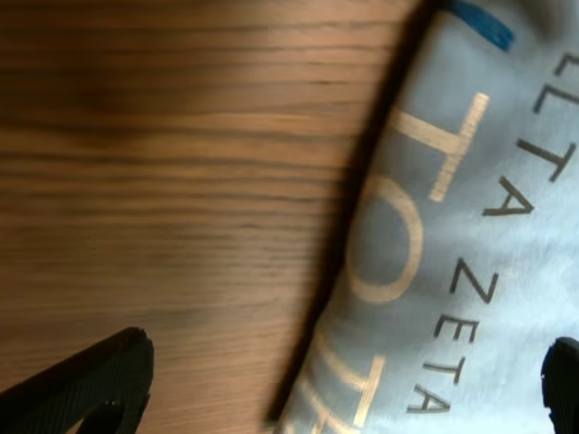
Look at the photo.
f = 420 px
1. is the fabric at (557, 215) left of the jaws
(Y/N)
N
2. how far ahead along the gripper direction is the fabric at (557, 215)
The gripper's remaining advance to be level with the fabric at (557, 215) is 34 mm.
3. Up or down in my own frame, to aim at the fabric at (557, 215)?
In the wrist camera frame, the gripper points at the fabric at (557, 215) by going up.
